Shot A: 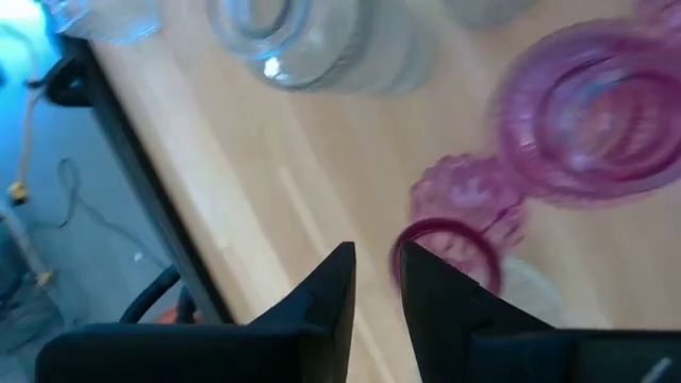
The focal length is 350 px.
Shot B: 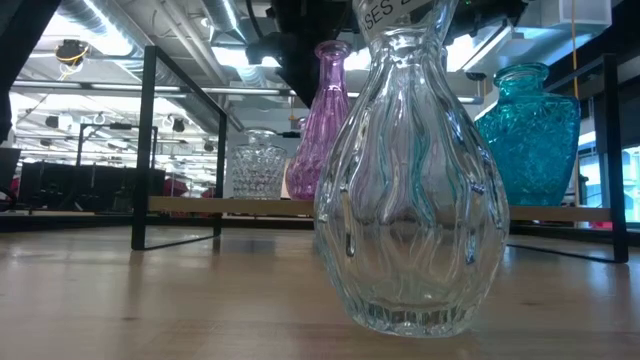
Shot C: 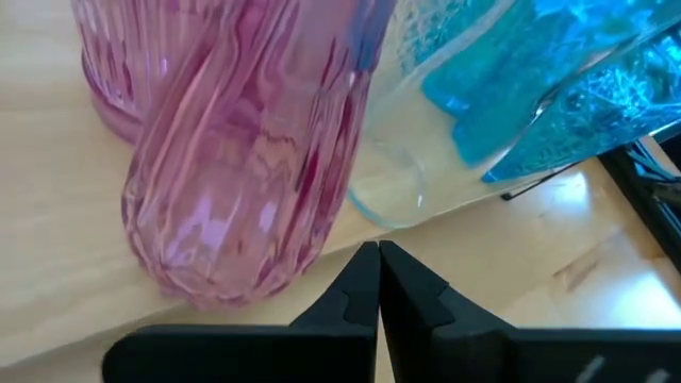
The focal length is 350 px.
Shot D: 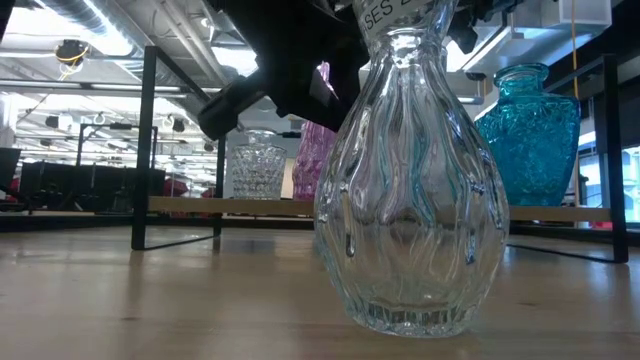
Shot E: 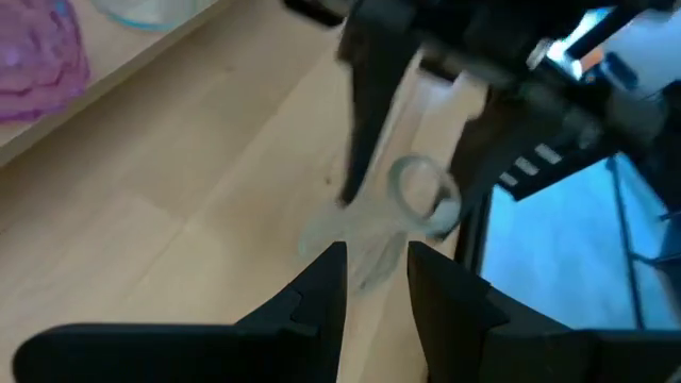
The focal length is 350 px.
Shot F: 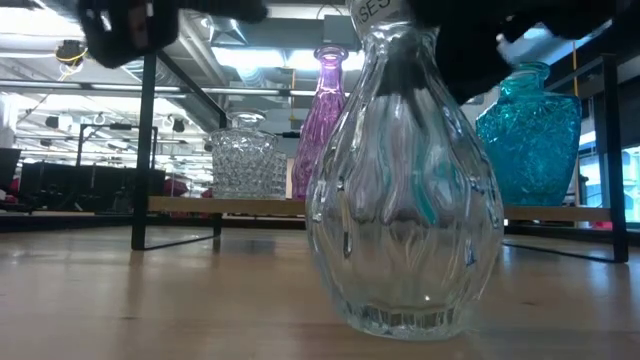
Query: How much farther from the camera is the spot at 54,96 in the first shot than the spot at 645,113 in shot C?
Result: 231 mm.
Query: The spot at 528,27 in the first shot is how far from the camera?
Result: 201 mm.
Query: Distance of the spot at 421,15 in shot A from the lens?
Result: 225 mm.
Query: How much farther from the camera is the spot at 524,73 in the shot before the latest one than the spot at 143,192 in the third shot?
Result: 46 mm.
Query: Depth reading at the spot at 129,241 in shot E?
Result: 191 mm.
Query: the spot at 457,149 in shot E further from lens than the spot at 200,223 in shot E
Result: Nope.
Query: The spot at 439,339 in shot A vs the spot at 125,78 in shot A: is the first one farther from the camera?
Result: Nope.
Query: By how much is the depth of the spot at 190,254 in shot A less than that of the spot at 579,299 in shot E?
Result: 1176 mm.
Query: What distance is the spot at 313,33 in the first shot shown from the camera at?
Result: 101 mm.
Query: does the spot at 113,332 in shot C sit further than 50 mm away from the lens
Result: Yep.
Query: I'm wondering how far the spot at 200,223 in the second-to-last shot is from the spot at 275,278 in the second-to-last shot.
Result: 57 mm.
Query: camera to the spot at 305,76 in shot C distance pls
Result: 87 mm.
